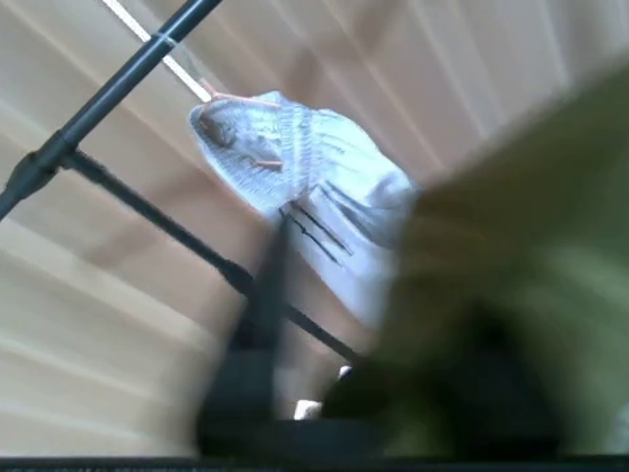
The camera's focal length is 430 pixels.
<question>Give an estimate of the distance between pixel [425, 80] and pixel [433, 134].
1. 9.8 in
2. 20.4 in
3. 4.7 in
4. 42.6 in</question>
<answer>3</answer>
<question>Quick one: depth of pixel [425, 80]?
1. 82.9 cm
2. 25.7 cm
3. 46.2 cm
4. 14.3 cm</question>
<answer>1</answer>
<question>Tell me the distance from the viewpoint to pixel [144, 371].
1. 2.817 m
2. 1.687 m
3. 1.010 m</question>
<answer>3</answer>
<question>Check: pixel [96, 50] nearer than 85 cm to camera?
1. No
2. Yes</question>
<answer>2</answer>
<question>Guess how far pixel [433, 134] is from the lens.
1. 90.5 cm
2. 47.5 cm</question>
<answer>1</answer>
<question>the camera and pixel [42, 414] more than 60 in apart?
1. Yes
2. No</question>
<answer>2</answer>
